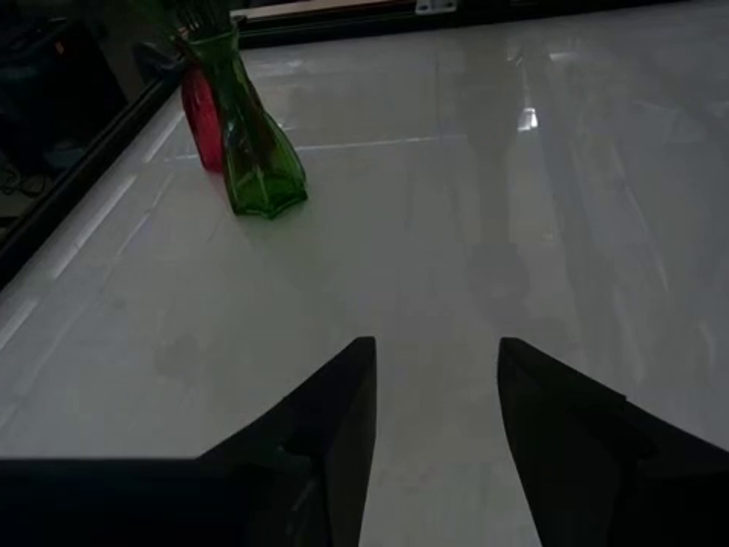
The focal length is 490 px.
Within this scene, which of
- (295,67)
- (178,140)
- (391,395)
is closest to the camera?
(391,395)

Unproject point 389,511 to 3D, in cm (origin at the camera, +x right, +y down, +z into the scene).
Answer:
(1.1, 10.4, 21.2)

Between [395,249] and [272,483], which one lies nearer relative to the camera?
[272,483]

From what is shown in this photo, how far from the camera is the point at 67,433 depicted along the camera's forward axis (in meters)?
0.273

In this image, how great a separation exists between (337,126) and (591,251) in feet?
0.866

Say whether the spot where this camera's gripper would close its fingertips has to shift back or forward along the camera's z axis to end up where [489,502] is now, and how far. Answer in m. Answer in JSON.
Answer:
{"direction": "forward", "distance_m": 0.098}

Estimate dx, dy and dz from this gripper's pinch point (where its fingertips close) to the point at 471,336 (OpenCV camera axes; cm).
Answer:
(4.2, 1.5, 16.1)

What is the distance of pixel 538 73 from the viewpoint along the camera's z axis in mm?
474

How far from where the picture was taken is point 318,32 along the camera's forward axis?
0.625m

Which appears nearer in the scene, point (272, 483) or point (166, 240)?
point (272, 483)

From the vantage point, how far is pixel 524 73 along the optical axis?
0.478 meters

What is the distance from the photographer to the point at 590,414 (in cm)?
6.8

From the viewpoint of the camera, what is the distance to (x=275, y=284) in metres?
0.327

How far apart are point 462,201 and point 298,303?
140 mm

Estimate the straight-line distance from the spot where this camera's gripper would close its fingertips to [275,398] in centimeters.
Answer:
17.5

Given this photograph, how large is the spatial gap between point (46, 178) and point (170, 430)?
2.417m

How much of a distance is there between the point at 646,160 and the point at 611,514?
1.181 feet

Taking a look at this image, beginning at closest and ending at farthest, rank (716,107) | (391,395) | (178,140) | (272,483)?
(272,483)
(391,395)
(716,107)
(178,140)

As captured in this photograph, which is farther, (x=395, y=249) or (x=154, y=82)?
(x=154, y=82)

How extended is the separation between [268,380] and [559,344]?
0.159 m

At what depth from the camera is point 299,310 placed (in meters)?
0.307

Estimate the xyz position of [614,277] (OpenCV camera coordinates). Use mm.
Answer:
(148, 2, 280)

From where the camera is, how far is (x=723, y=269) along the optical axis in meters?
0.269

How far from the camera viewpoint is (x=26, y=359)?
31.9 centimetres

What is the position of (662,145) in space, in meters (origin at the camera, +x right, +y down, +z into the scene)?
(0.228, -0.098, 0.359)

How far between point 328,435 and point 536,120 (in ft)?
1.350

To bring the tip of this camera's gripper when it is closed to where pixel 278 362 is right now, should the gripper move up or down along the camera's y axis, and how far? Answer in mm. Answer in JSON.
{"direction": "down", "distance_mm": 30}
